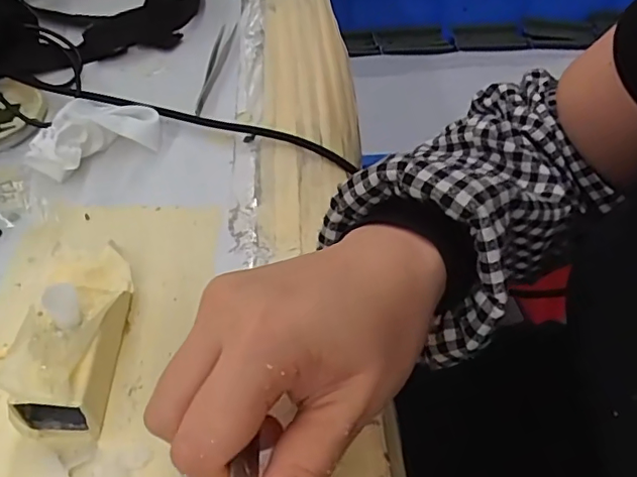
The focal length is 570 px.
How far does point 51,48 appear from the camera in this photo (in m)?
0.417

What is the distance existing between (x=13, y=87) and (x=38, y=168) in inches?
3.96

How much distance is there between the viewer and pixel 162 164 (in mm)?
362

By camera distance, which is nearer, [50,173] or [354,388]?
[354,388]

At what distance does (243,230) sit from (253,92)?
0.137m

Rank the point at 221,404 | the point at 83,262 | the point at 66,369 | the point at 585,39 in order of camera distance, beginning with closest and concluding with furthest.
the point at 221,404 < the point at 66,369 < the point at 83,262 < the point at 585,39

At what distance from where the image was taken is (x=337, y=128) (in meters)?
0.387

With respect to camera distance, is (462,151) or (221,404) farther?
(462,151)

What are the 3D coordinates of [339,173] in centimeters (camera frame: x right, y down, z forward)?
(1.3, -4.1, 36.1)

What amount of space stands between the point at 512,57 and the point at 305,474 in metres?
0.691

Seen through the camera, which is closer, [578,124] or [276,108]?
[578,124]

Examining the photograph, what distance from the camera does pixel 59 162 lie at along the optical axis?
32.5cm

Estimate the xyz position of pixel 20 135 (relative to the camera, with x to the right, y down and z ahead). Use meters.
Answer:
(-0.196, -0.068, 0.357)

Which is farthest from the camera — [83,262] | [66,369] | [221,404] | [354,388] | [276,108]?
[276,108]

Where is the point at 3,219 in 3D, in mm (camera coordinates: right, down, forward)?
(-174, -11, 300)

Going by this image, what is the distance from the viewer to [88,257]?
0.263 m

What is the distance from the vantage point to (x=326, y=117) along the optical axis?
39.2 centimetres

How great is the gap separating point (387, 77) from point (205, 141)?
1.301 feet

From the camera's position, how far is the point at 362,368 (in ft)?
0.636

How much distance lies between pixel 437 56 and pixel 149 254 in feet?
1.877

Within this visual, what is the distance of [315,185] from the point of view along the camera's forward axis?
34.9 cm

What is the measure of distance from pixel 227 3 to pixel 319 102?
0.175 m

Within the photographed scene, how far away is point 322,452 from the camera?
7.20 inches
